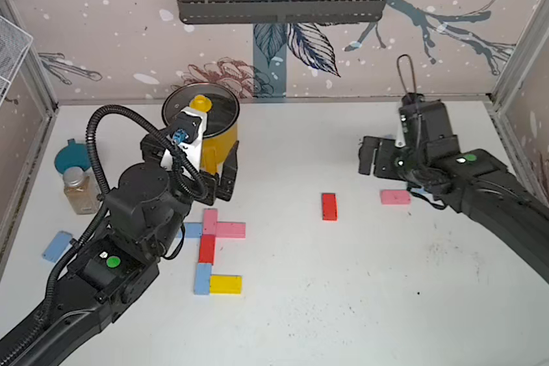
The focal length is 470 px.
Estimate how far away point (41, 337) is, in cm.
46.6
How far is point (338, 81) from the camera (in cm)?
123.4
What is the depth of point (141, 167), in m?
0.545
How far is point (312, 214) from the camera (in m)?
1.017
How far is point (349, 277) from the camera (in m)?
0.931
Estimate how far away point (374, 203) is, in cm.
103.8
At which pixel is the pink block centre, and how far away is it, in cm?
(223, 230), 98.6 cm
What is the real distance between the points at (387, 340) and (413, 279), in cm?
13.6
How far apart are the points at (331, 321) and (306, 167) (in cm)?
34.3
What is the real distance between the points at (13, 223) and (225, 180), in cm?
65.3
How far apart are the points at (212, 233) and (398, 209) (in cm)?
40.2
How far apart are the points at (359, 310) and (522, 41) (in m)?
0.752
